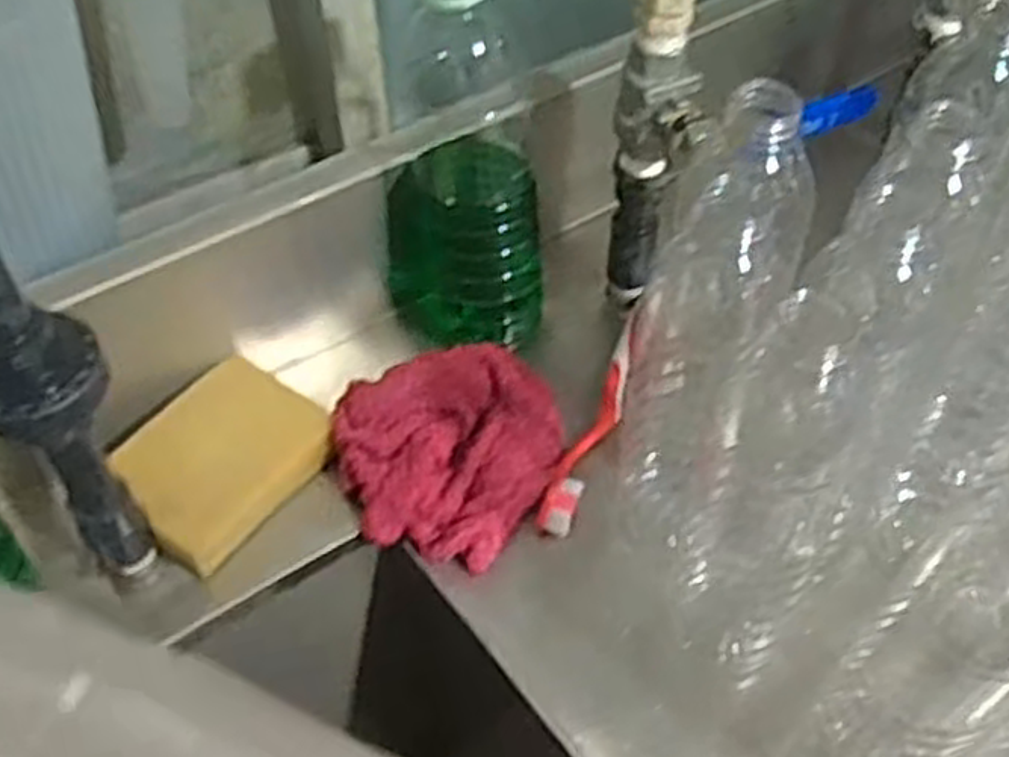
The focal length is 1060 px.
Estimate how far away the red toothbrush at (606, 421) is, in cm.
57.4
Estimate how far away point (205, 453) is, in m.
0.523
